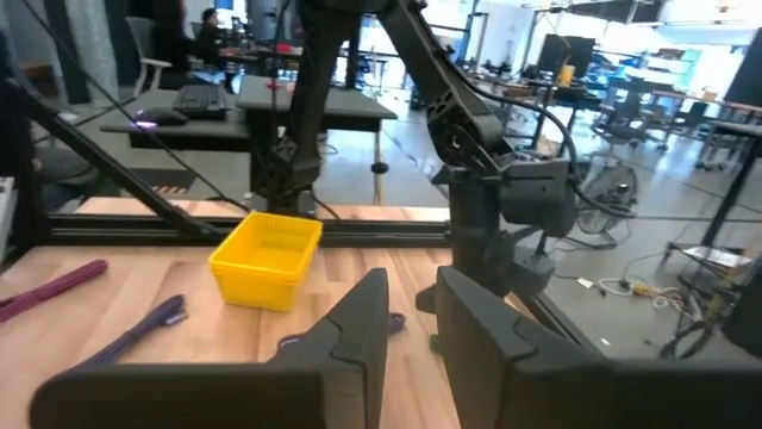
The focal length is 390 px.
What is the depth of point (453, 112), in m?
0.410
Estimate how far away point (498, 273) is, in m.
0.428
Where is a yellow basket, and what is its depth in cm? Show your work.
Location: (257, 285)
Edges: (213, 253), (307, 267)
Size in pixels = sqrt((307 - 213)^2 + (267 - 253)^2) = 95 px
Real size ≈ 12.0 cm
Distance from the camera = focal length * real size / size in pixels = 390 * 12.0 / 95 = 49.3 cm
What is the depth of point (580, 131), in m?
4.784
